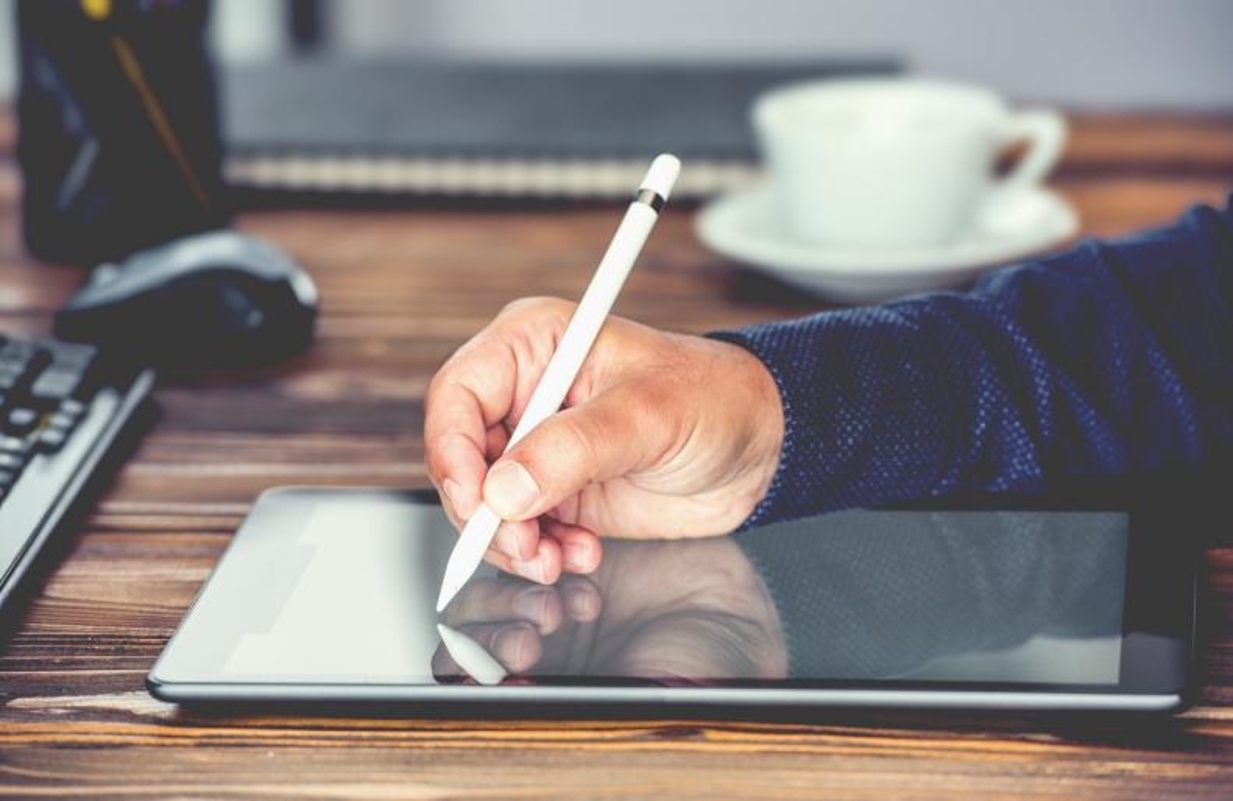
I'd like the real length of the tablet seen at (700, 613), please.
(A) 27.3 cm
(B) 53.3 cm
=> (A)
Can u tell how long the white saucer seen at (884, 265) is
(A) 4.9 cm
(B) 8.2 cm
(C) 13.7 cm
(D) 3.0 cm
=> (C)
How much length does the spiral notebook seen at (493, 123) have?
(A) 28.8 cm
(B) 18.2 cm
=> (A)
Which lies at the greater depth: the computer mouse seen at (195, 303) or the spiral notebook seen at (493, 123)?
(A) the spiral notebook
(B) the computer mouse
=> (A)
Which is nearer to us in this shot, the tablet seen at (700, 613) or the white coffee cup seen at (893, 156)?
(A) the white coffee cup
(B) the tablet
=> (B)
How long is the white coffee cup seen at (893, 156) in reality?
(A) 20.6 cm
(B) 11.0 cm
=> (B)
